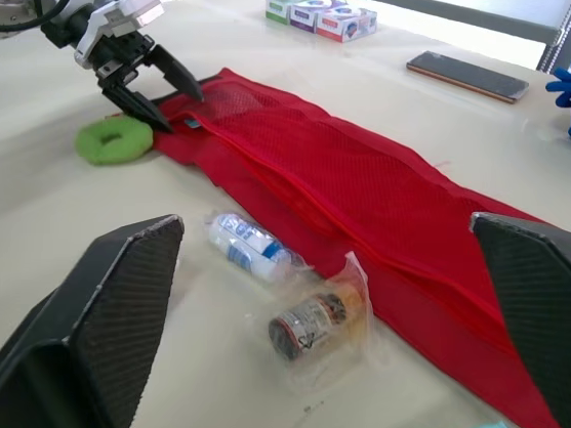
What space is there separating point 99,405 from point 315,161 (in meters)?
0.325

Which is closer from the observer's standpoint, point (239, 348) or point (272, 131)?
point (239, 348)

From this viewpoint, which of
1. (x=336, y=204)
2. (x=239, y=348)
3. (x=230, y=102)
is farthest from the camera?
(x=230, y=102)

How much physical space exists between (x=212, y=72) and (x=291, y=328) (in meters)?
0.411

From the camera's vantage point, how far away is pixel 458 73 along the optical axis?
0.548 m

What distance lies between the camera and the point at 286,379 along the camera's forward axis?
0.760ft

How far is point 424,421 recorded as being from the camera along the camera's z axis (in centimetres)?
21.6

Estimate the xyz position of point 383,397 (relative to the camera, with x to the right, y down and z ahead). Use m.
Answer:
(0.055, 0.103, 0.226)

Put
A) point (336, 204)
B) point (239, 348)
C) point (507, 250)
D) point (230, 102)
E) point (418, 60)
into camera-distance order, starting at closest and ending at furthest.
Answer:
1. point (507, 250)
2. point (239, 348)
3. point (336, 204)
4. point (230, 102)
5. point (418, 60)

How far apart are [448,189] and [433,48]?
0.377 meters

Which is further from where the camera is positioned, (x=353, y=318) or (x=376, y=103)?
(x=376, y=103)

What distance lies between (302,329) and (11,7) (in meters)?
0.365

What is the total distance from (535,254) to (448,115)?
442 millimetres

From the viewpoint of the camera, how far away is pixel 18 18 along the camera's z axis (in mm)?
348

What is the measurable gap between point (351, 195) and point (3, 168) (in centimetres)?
32.9

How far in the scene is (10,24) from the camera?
341 millimetres

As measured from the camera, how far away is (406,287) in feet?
0.890

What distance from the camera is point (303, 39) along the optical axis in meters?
0.642

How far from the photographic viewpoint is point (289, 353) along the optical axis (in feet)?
0.786

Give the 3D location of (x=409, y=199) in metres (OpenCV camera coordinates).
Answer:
(0.105, -0.013, 0.339)

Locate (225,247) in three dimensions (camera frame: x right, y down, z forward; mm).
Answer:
(-45, 24, 297)

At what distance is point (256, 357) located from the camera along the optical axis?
24.1 cm

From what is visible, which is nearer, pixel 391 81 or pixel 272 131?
pixel 272 131
